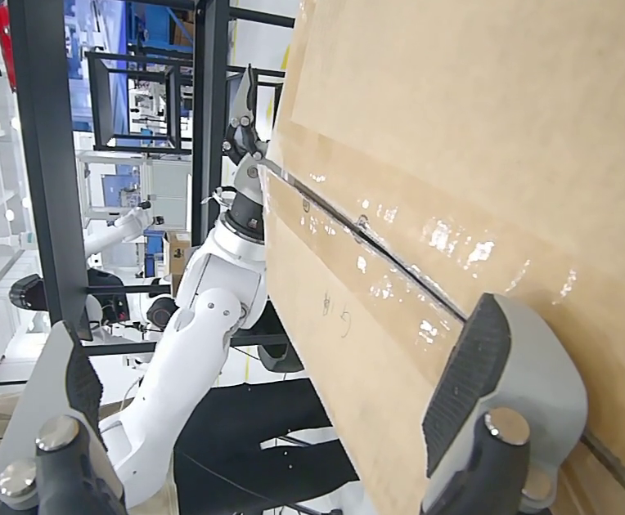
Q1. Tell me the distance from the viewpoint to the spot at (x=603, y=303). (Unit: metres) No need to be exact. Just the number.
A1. 0.10

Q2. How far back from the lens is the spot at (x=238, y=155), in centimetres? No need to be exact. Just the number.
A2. 41

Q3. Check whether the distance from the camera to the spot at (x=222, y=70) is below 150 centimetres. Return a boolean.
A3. true

